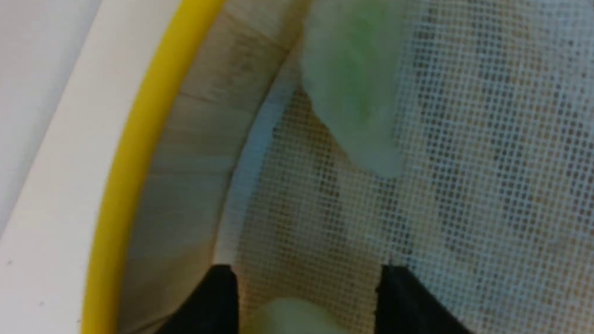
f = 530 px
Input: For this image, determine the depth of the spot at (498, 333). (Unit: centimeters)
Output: 11.6
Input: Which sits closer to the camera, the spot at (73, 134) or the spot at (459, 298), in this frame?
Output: spot at (459, 298)
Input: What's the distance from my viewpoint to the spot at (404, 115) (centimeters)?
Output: 12.4
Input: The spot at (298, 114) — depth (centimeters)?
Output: 13.2
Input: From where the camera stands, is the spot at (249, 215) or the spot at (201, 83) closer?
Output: spot at (201, 83)
